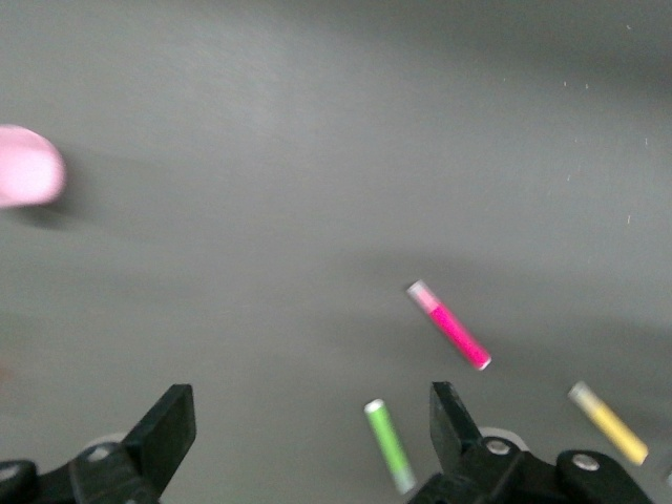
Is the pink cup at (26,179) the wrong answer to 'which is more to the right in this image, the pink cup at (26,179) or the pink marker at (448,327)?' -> Yes.
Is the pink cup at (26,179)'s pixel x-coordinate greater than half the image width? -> No.
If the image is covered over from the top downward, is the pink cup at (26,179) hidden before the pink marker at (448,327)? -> Yes.
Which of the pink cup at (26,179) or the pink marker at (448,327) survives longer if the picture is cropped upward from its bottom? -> The pink cup.
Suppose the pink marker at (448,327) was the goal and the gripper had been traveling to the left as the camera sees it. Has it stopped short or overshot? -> Overshot.
